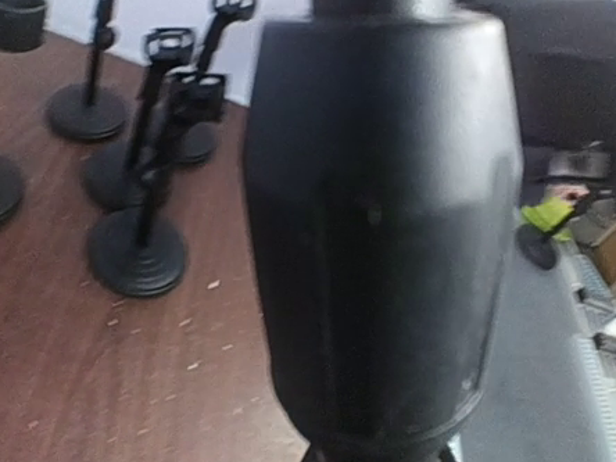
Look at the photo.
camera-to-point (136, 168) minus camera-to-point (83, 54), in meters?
About -0.128 m.
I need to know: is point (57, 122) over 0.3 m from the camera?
Yes.
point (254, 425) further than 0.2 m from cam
Yes.
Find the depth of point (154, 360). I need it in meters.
About 0.428 m.
